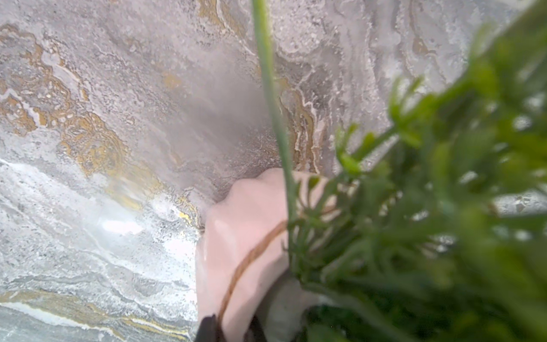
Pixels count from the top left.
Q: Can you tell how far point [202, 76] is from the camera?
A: approximately 14.8 cm
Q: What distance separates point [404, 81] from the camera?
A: approximately 17.3 cm
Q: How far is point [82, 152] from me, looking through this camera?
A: approximately 14.1 cm
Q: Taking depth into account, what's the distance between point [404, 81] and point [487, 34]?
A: approximately 4.4 cm
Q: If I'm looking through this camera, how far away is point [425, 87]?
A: approximately 17.6 cm
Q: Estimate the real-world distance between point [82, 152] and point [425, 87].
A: approximately 19.2 cm
